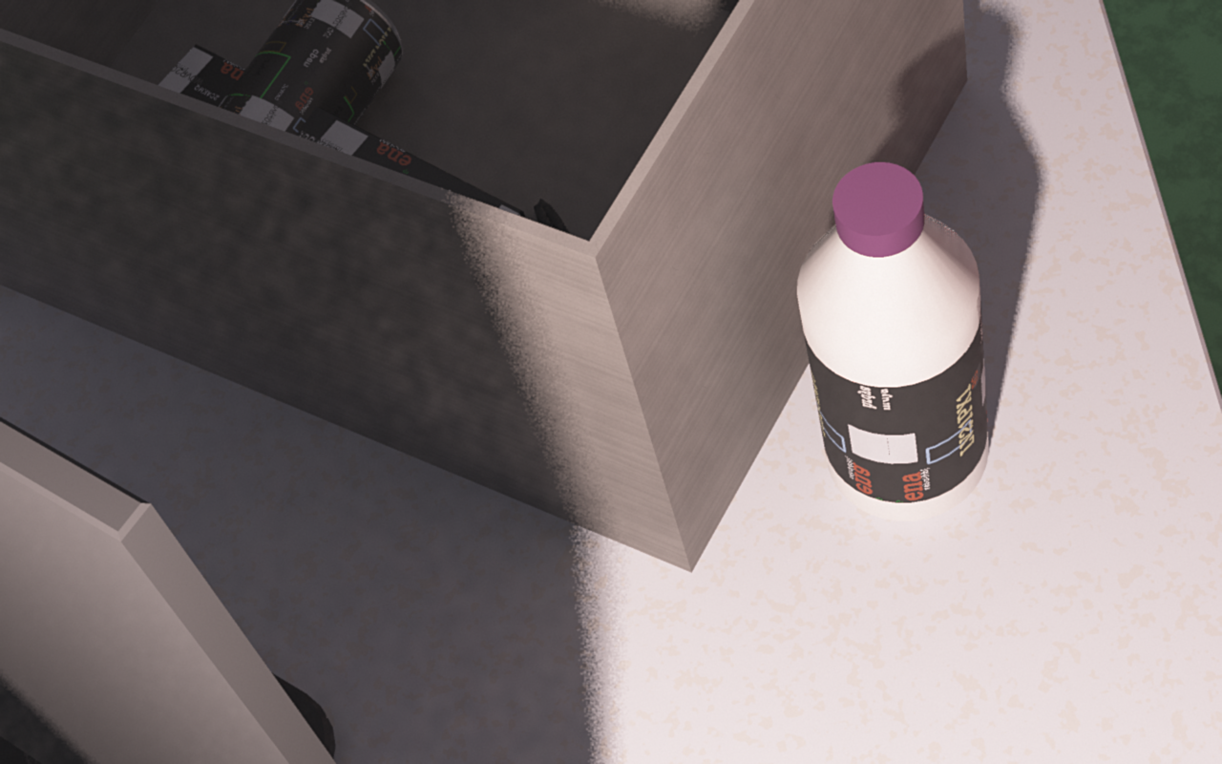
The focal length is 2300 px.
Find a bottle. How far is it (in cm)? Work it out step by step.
Pixel: (895, 350)
Endpoints: (808, 355), (981, 327)
Span in pixels = √((981 - 808)² + (355 - 327)²) = 175 px
Actual span ≈ 6.2 cm
Distance from the camera = focal length · actual span / span in pixels = 2300 · 6.2 / 175 = 81.5 cm
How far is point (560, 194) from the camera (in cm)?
99.9
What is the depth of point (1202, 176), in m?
1.71
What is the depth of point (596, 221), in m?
0.99
